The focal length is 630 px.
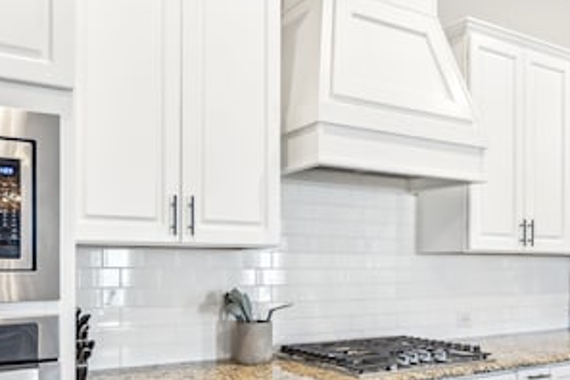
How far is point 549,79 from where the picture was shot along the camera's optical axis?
3.59m

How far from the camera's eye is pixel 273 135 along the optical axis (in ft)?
7.94

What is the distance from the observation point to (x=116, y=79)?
2107 mm

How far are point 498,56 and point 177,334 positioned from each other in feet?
6.99

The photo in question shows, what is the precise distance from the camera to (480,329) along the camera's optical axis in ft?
11.7

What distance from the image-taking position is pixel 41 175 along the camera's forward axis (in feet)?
5.38

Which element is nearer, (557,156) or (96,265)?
(96,265)

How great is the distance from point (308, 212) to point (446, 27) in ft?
3.94

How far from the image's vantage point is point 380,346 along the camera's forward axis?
2819 mm

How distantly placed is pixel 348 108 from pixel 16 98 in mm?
1281

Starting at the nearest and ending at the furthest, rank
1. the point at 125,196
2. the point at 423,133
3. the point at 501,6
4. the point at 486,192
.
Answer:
1. the point at 125,196
2. the point at 423,133
3. the point at 486,192
4. the point at 501,6

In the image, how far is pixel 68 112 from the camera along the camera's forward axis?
68.1 inches

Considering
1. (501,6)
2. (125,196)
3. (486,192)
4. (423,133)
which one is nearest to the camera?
(125,196)

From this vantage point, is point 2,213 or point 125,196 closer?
point 2,213

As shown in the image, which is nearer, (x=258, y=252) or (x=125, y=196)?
(x=125, y=196)

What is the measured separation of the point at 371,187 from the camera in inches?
125

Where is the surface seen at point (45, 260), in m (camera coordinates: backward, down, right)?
(-1.62, 0.19, -0.63)

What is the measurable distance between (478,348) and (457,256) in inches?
25.7

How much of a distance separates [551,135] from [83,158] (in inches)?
102

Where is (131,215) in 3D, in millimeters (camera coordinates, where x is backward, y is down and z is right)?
(-2082, 90, -515)

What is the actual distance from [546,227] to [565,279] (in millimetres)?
778

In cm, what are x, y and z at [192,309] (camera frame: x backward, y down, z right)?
(-256, 50, -38)

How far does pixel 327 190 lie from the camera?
302cm
